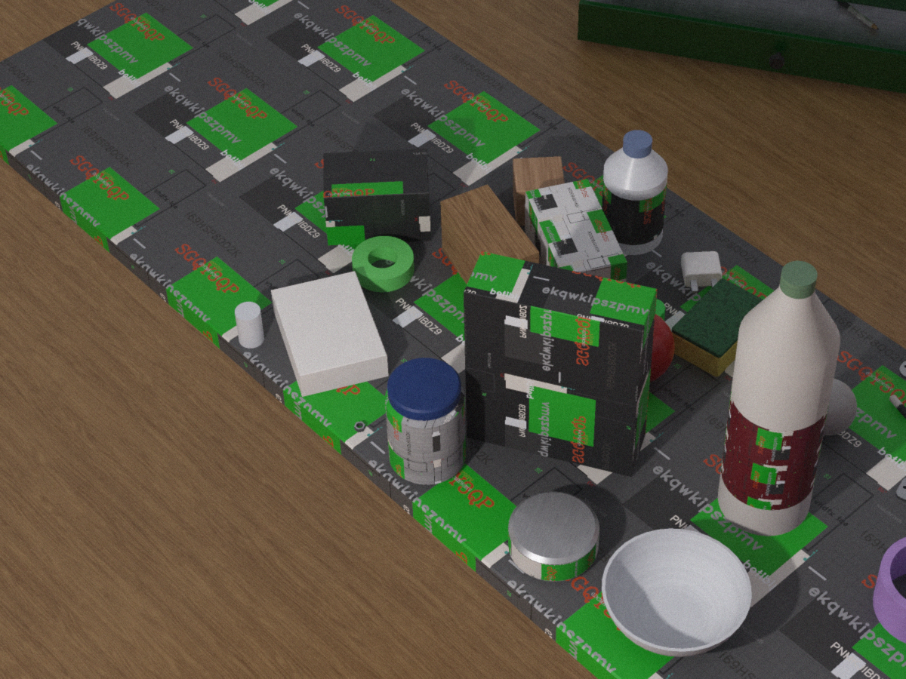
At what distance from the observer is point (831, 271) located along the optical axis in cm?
319.7

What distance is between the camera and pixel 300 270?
2106 millimetres

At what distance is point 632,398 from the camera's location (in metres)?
1.822

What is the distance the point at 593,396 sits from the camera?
72.30 inches

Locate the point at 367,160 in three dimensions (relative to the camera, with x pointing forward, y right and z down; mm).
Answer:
(2115, -93, -194)

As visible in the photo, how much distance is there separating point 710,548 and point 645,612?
0.277 ft

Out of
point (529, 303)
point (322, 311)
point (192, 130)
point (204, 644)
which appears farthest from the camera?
point (204, 644)

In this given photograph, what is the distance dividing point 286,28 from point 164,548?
0.852 m

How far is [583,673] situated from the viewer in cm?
268.9

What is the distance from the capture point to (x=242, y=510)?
2.890m

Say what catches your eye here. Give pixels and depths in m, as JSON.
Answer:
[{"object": "bottle", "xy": [778, 407], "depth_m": 1.718}]

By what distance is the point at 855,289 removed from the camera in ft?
10.396

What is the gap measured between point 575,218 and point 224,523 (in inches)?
40.63

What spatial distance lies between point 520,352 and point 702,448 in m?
0.231

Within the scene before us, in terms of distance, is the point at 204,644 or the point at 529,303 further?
the point at 204,644

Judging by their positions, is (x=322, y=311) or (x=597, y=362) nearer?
(x=597, y=362)

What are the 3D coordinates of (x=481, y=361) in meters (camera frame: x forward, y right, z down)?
(1.851, 0.027, 0.020)

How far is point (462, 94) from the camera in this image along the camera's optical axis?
2.295 metres
